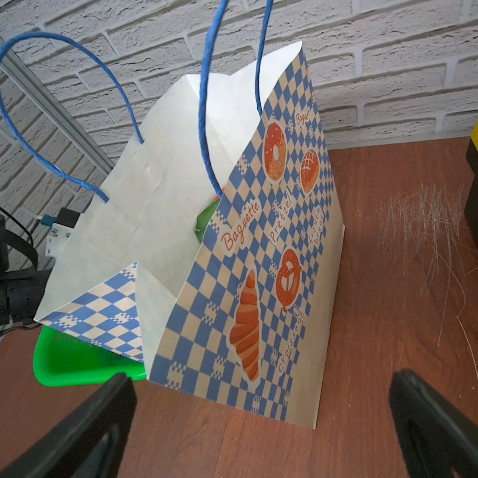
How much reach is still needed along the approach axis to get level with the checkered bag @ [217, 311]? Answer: around 2.5 in
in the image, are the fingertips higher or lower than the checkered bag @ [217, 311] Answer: lower
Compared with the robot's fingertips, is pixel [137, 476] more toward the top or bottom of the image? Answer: bottom
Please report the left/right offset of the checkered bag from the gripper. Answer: left 1.2 in
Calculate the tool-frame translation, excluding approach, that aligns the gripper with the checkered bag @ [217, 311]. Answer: left 1.2 in and down 0.9 in
